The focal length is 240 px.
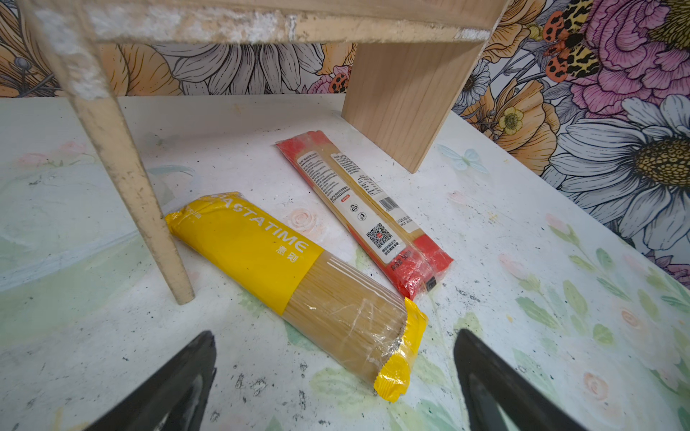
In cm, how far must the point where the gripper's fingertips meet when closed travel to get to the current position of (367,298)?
14.0

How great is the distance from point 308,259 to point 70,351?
192mm

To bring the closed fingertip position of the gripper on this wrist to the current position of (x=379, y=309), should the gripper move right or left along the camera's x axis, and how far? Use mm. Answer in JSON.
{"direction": "right", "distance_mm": 40}

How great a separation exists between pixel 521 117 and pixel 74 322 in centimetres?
85.2

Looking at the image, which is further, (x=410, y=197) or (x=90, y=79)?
(x=410, y=197)

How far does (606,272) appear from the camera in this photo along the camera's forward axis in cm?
38.5

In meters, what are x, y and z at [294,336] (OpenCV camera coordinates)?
(-0.040, 0.112, 0.226)

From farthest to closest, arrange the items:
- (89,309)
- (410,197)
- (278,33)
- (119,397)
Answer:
1. (410,197)
2. (89,309)
3. (119,397)
4. (278,33)

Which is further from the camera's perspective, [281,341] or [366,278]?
[366,278]

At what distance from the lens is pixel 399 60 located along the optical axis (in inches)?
15.13

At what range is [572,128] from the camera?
0.530m

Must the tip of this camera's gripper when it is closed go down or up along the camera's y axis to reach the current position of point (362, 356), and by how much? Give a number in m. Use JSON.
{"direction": "down", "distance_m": 0.067}

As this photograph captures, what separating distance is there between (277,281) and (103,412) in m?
0.139

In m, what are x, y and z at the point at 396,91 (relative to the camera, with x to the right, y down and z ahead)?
(0.100, -0.183, 0.407)

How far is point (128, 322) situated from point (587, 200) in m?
0.807

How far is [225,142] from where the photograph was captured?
1.255 ft

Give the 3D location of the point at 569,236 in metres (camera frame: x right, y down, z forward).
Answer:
(0.413, 0.047, 0.429)

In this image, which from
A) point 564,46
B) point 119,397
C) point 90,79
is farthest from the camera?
point 564,46

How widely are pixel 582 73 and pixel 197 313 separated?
0.776 m

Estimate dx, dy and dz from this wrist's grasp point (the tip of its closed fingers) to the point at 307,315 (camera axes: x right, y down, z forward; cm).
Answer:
(-2.6, 3.9, 12.1)

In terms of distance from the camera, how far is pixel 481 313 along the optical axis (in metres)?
0.287

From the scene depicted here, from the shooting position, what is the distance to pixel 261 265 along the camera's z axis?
0.230 meters

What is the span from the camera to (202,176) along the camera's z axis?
0.325 m

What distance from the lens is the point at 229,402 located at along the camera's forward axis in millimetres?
186

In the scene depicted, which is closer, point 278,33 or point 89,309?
point 278,33

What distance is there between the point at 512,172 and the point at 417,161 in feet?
0.895

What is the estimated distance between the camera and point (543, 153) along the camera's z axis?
1.921 ft
